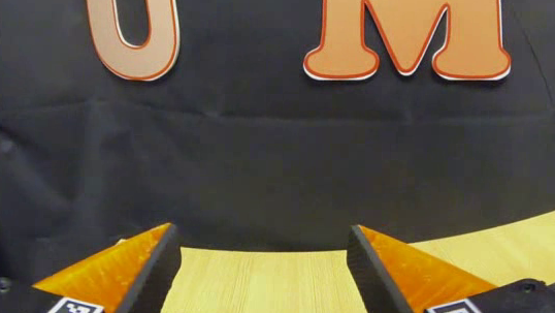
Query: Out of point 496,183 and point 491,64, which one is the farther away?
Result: Point 496,183
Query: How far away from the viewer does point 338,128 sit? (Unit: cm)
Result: Around 57.5 cm
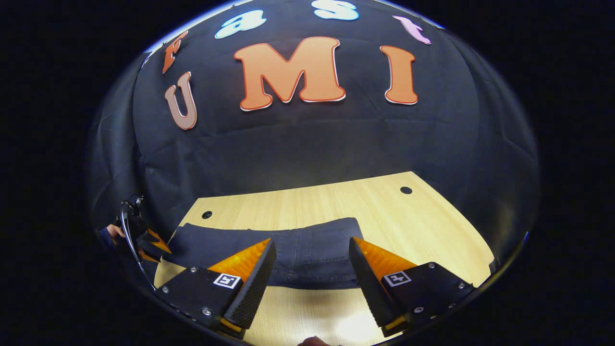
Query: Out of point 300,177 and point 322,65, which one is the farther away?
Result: Point 300,177
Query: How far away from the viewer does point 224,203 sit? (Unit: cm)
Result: Around 63.0 cm
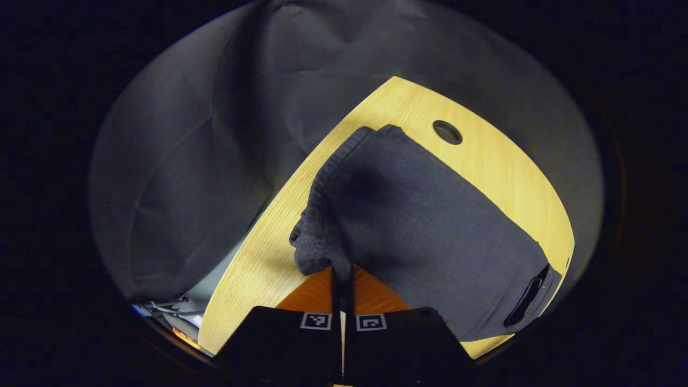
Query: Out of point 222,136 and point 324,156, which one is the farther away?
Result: Point 222,136
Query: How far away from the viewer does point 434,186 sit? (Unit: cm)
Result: Around 18.5 cm
